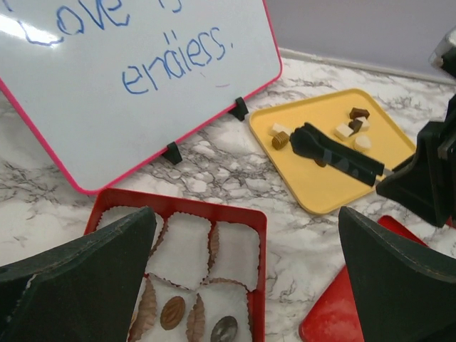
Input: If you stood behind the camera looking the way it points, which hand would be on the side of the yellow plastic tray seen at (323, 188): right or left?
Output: right
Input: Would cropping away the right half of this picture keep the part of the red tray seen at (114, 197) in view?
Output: yes
